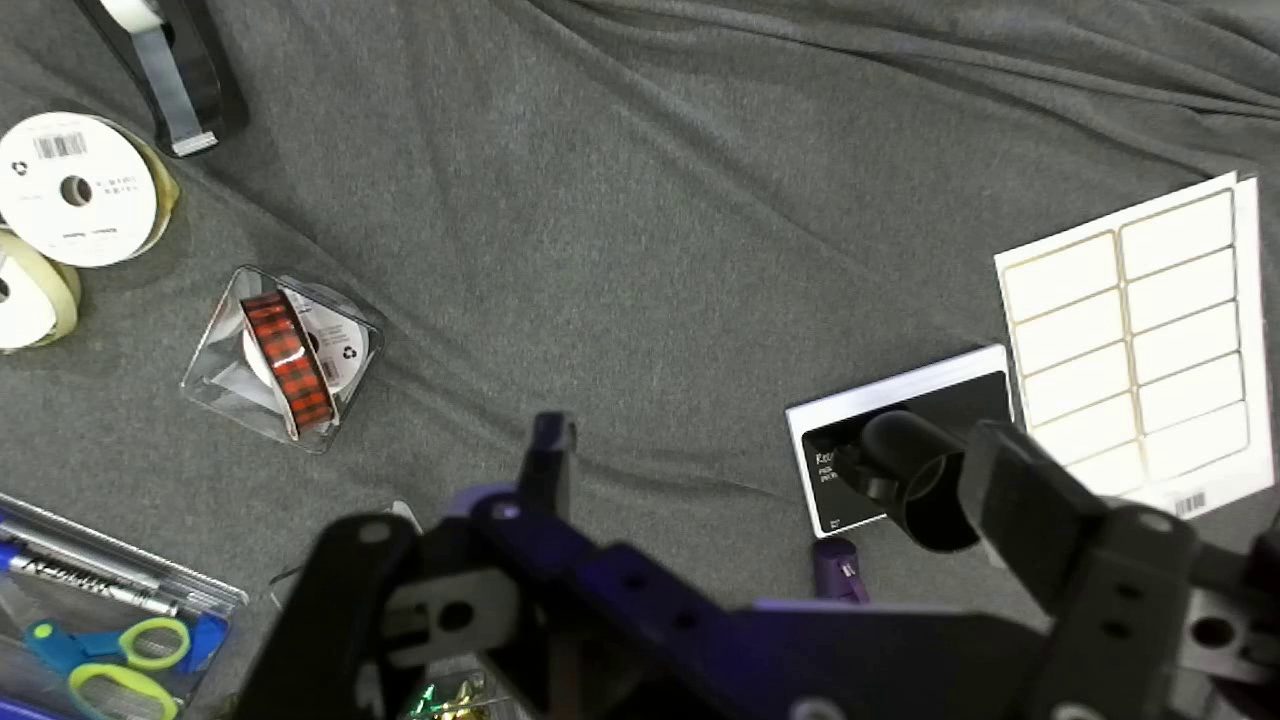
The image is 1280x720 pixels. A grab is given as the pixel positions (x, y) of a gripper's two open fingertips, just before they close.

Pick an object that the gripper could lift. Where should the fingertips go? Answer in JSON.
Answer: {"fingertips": [[877, 530], [957, 516]]}

